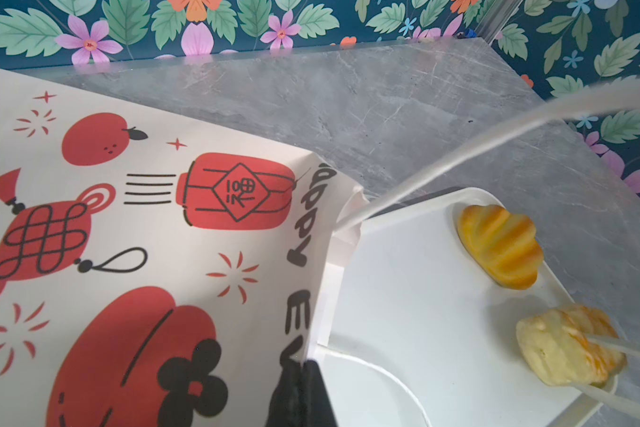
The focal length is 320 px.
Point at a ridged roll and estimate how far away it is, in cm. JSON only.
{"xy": [499, 246], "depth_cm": 31.6}
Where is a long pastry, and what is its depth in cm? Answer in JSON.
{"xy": [560, 349], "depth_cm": 25.8}
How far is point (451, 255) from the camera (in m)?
0.338
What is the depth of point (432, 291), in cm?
30.9
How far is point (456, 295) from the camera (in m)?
0.314
